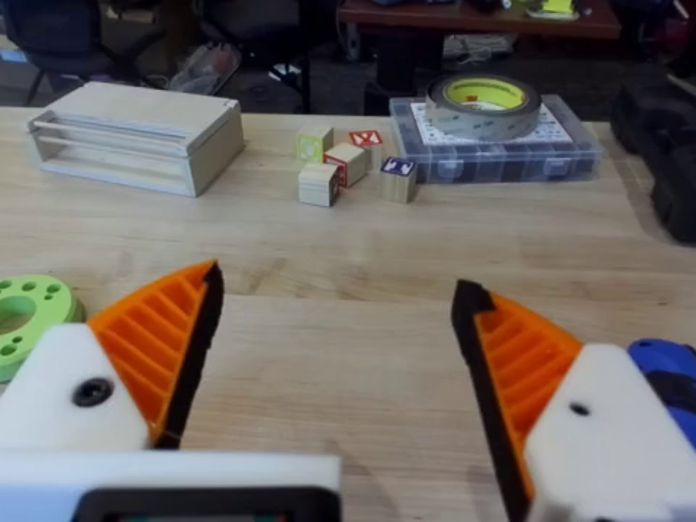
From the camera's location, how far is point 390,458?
1.003 ft

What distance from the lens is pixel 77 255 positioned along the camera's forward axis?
1.429 feet

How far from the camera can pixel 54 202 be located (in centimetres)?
49.4

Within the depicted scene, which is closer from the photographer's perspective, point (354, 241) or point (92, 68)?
point (354, 241)

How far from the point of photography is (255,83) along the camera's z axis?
9.416 ft

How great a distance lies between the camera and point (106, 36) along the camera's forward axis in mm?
2034

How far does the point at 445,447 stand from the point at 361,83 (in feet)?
9.174

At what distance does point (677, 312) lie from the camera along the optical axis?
1.300 ft

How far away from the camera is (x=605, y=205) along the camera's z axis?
0.499 m

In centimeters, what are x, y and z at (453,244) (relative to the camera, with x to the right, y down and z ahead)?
(8.9, -1.4, 45.4)

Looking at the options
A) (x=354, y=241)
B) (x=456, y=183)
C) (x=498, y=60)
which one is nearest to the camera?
(x=354, y=241)

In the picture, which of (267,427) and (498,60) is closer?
(267,427)

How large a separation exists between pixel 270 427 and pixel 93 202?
1.000ft

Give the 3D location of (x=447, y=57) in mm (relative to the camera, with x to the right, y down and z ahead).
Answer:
(537, -1106, 2878)

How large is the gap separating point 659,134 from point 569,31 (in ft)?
2.819

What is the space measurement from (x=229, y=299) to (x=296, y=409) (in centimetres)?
11.1

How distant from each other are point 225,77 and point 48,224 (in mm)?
2583

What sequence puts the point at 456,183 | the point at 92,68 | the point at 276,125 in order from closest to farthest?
the point at 456,183
the point at 276,125
the point at 92,68

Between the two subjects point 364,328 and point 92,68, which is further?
point 92,68

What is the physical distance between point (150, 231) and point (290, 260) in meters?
0.133

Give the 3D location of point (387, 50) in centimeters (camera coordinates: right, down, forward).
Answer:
(10.8, -57.6, 144.3)

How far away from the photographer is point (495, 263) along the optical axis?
43.6cm

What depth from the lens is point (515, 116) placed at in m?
0.507
